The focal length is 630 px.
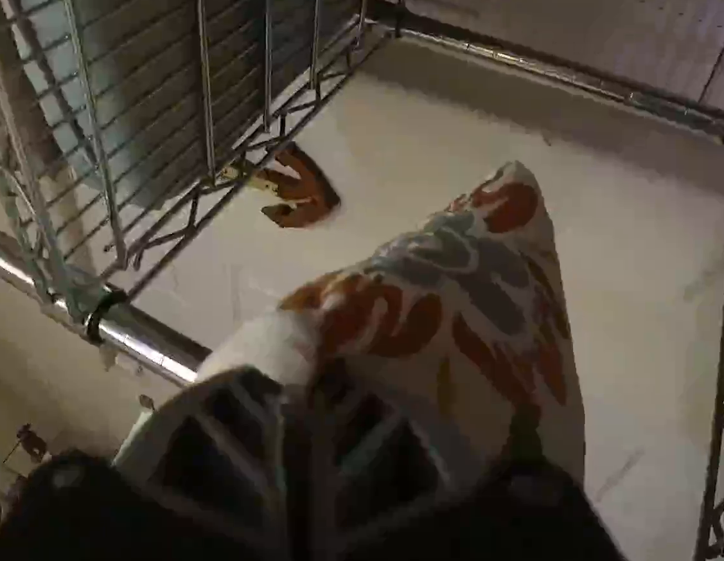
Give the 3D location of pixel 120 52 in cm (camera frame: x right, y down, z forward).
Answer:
(-12.4, -11.6, 30.1)

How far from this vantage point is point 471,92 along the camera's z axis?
28.93 inches

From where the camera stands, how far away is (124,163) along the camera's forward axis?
35.0 cm

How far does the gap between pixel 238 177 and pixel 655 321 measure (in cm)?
64.8

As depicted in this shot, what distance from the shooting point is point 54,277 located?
328mm

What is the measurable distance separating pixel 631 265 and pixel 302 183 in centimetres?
46.8

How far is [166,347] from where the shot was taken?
33.4cm

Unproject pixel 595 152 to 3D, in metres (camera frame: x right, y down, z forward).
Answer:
(0.274, -0.144, 0.728)

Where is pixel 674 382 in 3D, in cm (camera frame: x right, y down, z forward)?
(45.4, 15.3, 93.4)

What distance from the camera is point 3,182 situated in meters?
0.271

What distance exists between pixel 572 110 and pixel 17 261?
592 millimetres

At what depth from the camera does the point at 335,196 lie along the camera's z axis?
0.958 m

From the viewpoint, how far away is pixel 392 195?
90.5 cm

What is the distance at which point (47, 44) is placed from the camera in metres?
0.262

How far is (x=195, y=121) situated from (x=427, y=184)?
510 mm

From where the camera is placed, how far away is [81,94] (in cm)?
29.2
